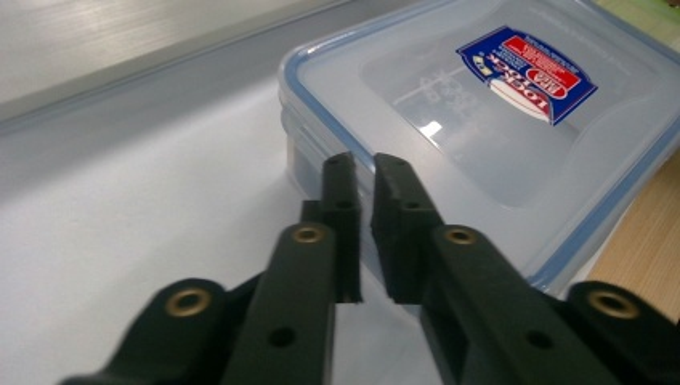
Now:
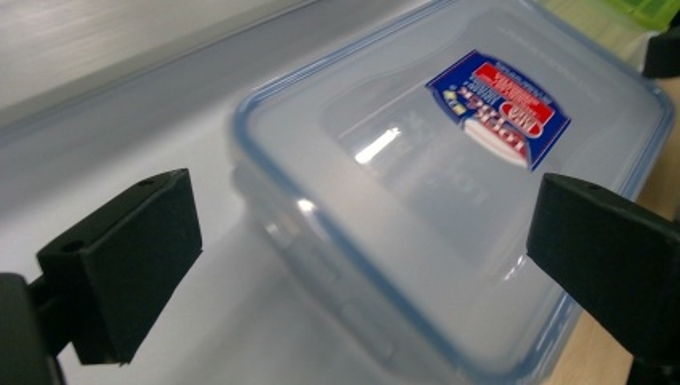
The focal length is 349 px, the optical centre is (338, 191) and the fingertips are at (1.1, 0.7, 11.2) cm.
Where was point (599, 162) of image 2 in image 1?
[624, 126]
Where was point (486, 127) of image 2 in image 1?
[511, 87]
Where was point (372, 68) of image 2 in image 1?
[409, 35]
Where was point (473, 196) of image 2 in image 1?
[496, 140]
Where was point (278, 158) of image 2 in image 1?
[322, 99]
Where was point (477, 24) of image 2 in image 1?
[509, 5]
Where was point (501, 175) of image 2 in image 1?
[523, 126]
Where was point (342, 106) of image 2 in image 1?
[380, 63]
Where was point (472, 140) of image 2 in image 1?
[497, 96]
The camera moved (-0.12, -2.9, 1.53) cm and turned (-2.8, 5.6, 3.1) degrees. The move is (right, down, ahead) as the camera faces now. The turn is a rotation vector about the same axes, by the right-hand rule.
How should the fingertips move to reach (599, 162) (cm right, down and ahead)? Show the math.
Match in image 1: (624, 126)
Lens distortion: small
With the camera's turn undone = (624, 126) rotated by (2.8, -5.6, -3.1) degrees = (570, 100)
Shift in y = 100 − 162 = -62 px
Pixels from centre = 100 − 191 = -91 px
Depth = (focal length × move down − pixels from centre × move ahead) / shift = (349 × (-2.9) − (-91) × 1.53) / (-62) = (-1012.1 − (-139.23)) / (-62) = -872.87 / (-62) = 14.1 cm
Right of the camera = (x − centre x) × depth / focal length = (599 − 338) × 14.1 / 349 = 10.5 cm
Down from the camera = (y − centre y) × depth / focal length = (162 − 191) × 14.1 / 349 = -1.2 cm
Offset = (right, down, depth) − fingertips = (10.5, -1.2, 14.1) − (1.1, 0.7, 11.2) = (9.4, -1.9, 2.9) cm
Between the fingers? no
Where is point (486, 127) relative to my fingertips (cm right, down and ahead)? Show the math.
Match in image 1: (511, 87)
Lens distortion: small
With the camera's turn undone = (511, 87) rotated by (2.8, -5.6, -3.1) degrees = (467, 65)
Shift in y = 65 − 127 = -62 px
Pixels from centre = 65 − 191 = -126 px
Depth = (focal length × move down − pixels from centre × move ahead) / shift = (349 × (-2.9) − (-126) × 1.53) / (-62) = (-1012.1 − (-192.78)) / (-62) = -819.32 / (-62) = 13.2 cm
Right of the camera = (x − centre x) × depth / focal length = (486 − 338) × 13.2 / 349 = 5.6 cm
Down from the camera = (y − centre y) × depth / focal length = (127 − 191) × 13.2 / 349 = -2.4 cm
Offset = (right, down, depth) − fingertips = (5.6, -2.4, 13.2) − (1.1, 0.7, 11.2) = (4.5, -3.1, 2.0) cm
Between the fingers? no
